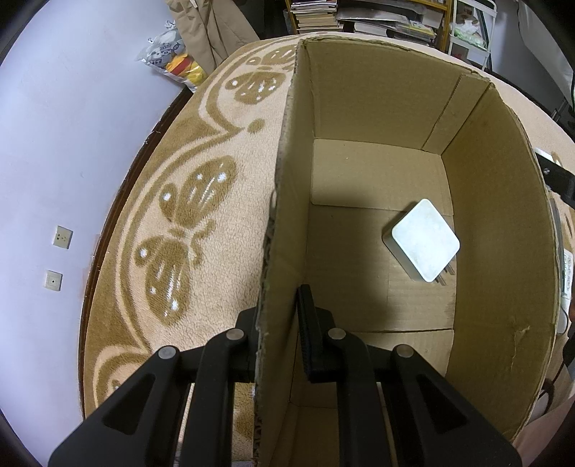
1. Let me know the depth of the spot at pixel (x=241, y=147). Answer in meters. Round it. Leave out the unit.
0.24
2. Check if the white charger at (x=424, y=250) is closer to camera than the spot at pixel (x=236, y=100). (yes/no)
Yes
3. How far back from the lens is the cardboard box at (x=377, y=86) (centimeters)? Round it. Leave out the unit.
12
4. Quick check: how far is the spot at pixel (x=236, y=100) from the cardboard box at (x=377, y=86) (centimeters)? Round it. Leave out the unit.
23
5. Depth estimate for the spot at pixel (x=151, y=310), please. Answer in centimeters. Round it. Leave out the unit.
21
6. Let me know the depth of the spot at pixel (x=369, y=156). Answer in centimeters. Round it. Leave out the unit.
18
